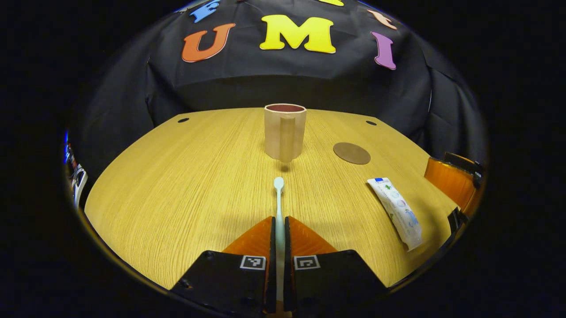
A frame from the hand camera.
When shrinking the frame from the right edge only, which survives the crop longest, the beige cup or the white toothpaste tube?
the beige cup
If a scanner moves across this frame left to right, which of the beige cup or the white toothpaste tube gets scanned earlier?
the beige cup
